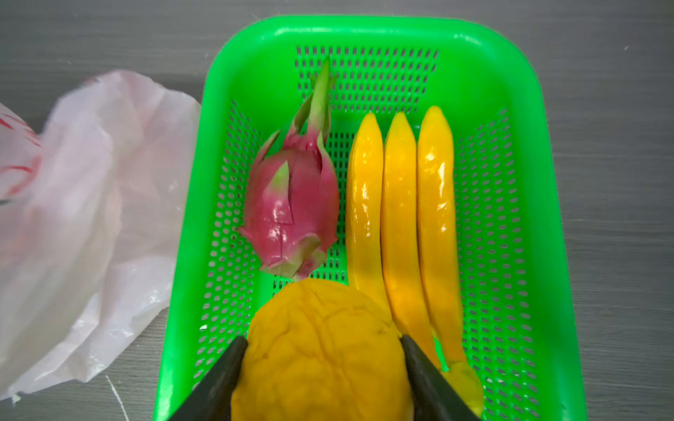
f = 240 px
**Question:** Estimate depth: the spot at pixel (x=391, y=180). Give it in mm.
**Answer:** Its depth is about 216 millimeters.

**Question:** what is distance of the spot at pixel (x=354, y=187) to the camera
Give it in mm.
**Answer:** Approximately 217 millimeters.

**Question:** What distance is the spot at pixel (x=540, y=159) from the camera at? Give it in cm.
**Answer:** Somewhere near 17.1 centimeters.

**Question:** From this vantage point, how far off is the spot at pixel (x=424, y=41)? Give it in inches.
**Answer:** Somewhere near 8.0 inches.

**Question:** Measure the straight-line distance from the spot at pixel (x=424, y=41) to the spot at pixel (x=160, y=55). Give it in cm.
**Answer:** Roughly 33.2 centimeters in a straight line.

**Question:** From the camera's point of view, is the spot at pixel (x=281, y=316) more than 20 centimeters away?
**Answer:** No

